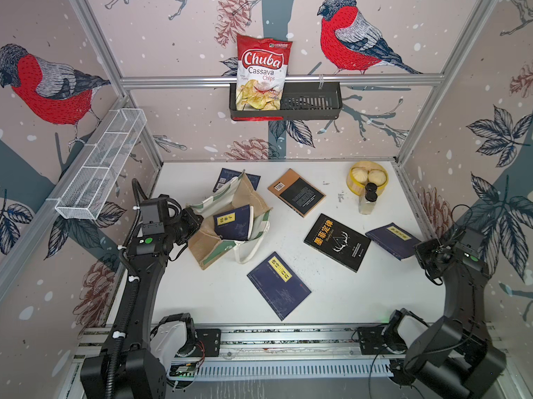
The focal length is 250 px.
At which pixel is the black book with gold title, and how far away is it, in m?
(349, 247), 0.925 m
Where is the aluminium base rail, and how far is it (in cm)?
(320, 352), 73.2 cm
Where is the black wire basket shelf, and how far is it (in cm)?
(311, 100), 95.8 cm
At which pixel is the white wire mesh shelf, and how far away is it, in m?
(104, 152), 0.835 m
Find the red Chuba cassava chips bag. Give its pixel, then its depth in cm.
(262, 62), 83.9 cm
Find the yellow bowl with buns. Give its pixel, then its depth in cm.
(360, 174), 109.5 cm
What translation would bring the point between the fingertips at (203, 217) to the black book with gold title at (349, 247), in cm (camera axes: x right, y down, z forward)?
50.1, 12.8, 11.8
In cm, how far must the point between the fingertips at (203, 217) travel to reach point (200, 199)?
6.3
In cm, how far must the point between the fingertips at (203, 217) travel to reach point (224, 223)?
16.8
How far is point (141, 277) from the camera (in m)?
0.483
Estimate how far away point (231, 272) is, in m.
0.886
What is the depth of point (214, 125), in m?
1.135
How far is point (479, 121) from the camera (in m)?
0.793
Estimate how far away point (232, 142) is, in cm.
120.6
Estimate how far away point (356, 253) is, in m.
0.910
